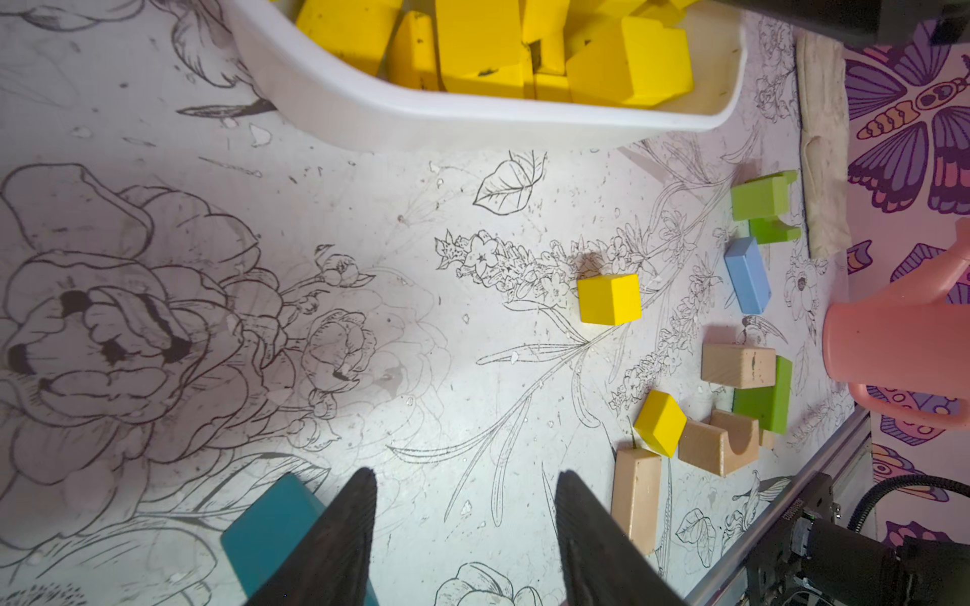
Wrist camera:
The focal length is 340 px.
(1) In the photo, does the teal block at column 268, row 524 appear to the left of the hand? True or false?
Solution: True
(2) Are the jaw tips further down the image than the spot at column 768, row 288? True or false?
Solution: True
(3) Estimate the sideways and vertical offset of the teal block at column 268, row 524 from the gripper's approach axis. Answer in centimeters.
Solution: 7.2cm left, then 3.6cm down
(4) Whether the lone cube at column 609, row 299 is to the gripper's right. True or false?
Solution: True
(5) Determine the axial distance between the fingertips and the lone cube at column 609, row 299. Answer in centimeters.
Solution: 10.9cm
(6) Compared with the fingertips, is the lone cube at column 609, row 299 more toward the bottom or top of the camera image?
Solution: Top
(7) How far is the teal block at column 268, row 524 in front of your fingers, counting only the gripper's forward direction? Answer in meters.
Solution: 0.013m
